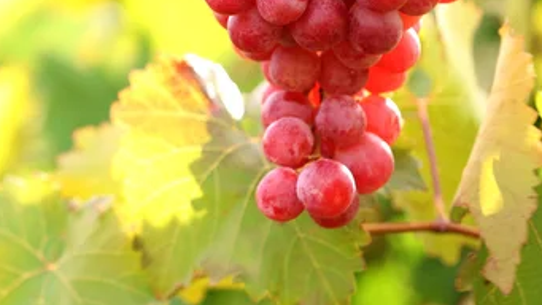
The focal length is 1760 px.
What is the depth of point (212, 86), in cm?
77.1
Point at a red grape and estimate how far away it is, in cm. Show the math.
Pixel: (326, 188)
Edges: (312, 162), (339, 213)
Size in the image = sqrt((339 - 312)^2 + (213 - 162)^2) = 58 px
True size ≈ 2.2 cm
Distance from the camera = focal length * true size / size in the image = 1760 * 2.2 / 58 = 66.8 cm
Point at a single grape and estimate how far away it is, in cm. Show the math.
Pixel: (367, 162)
Edges: (356, 143), (382, 186)
Size in the image = sqrt((382 - 356)^2 + (186 - 143)^2) = 50 px
True size ≈ 2.0 cm
Distance from the camera = focal length * true size / size in the image = 1760 * 2.0 / 50 = 70.4 cm
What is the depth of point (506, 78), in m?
0.723
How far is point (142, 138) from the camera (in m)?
0.757
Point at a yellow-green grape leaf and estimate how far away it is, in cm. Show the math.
Pixel: (506, 164)
Edges: (499, 288), (506, 27)
Size in the image = sqrt((506 - 499)^2 + (288 - 27)^2) = 261 px
True size ≈ 10.5 cm
Distance from the camera = focal length * true size / size in the image = 1760 * 10.5 / 261 = 70.8 cm
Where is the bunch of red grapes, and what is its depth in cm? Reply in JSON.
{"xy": [326, 16], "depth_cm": 66.5}
